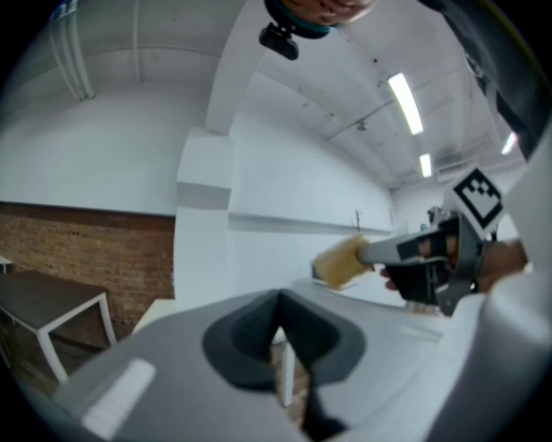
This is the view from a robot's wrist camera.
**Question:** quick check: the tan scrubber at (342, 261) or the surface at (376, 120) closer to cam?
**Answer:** tan scrubber at (342, 261)

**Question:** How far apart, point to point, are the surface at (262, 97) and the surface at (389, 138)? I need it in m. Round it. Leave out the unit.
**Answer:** 2.8

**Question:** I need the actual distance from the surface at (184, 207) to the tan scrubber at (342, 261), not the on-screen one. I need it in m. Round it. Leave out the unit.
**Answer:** 1.1

